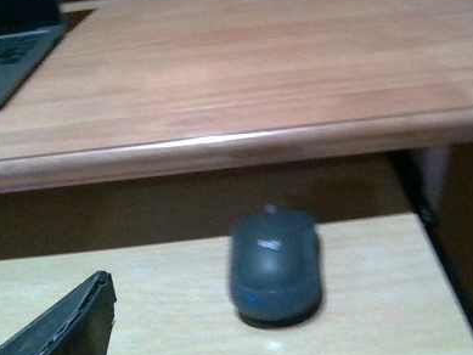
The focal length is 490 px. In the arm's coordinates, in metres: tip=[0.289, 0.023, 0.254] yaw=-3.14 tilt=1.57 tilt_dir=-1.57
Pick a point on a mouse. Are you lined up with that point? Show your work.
Mouse: at (274, 266)
Going straight down, the gripper lands: below the picture
Gap right in the picture ≈ -0.020 m
Gap up in the picture ≈ 0.137 m
Picture right, in the arm's axes = (cos(yaw), sin(yaw)) = (cos(-3.14), sin(-3.14)) = (-1.000, -0.002)
Picture up, in the arm's axes = (-sin(yaw), cos(yaw)) = (0.002, -1.000)
Move = gap right × picture right + gap up × picture up = -0.020 × (-1.000, -0.002) + 0.137 × (0.002, -1.000) = (0.020, -0.137) m
Target = tip + move = (0.289, 0.023) + (0.020, -0.137) = (0.309, -0.114) m
Distance to move = √(0.020² + (-0.137)²) = 0.138 m
Lined up (within 0.02 m)? 0.138 ≥ 0.02, so no
